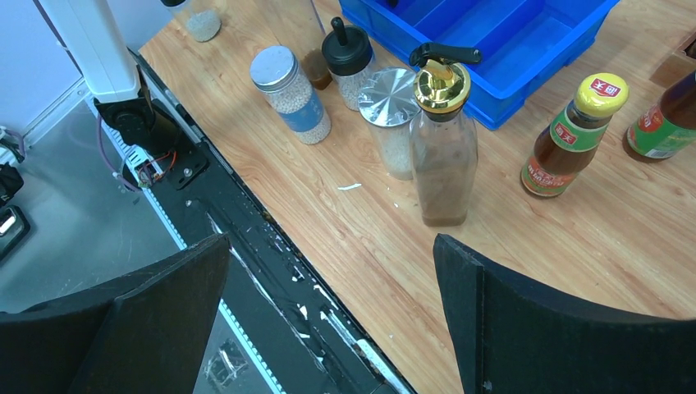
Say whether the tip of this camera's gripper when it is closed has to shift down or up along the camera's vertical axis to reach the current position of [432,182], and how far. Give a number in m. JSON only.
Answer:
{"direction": "up", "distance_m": 0.030}

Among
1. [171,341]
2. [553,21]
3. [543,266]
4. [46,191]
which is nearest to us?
[171,341]

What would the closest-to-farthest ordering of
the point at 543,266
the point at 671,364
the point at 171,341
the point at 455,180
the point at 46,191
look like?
the point at 671,364 → the point at 171,341 → the point at 455,180 → the point at 543,266 → the point at 46,191

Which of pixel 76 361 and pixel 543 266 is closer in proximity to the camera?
pixel 76 361

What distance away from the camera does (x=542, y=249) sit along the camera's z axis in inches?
16.09

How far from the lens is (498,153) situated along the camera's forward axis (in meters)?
0.46

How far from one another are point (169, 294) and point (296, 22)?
0.43 m

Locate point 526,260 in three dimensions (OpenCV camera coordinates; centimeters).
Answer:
(21.2, 7.6, 40.9)

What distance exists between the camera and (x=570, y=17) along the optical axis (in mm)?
470

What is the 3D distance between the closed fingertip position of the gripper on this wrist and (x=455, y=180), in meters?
0.18

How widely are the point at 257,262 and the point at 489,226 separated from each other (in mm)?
314

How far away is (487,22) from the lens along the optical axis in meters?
0.52

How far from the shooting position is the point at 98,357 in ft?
0.23

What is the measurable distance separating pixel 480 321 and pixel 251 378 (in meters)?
0.43

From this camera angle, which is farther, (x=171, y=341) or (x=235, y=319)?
(x=235, y=319)

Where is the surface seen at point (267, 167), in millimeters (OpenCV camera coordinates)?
(-118, -42, 544)

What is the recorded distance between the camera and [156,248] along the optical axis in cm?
54.7

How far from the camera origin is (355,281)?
0.45 m

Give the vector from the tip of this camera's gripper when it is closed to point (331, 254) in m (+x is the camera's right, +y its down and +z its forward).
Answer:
(-0.011, 0.061, 0.324)

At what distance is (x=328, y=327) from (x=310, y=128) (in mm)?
267

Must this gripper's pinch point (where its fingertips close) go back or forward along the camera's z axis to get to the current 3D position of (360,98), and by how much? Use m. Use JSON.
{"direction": "forward", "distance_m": 0.208}

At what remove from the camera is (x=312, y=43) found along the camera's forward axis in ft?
1.59

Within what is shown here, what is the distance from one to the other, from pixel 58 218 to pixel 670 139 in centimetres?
89.2

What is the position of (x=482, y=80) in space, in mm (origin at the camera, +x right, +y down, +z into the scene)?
(153, -127, 392)

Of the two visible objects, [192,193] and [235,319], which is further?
[192,193]

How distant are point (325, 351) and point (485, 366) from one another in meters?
0.38

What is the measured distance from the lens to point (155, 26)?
29.95 inches
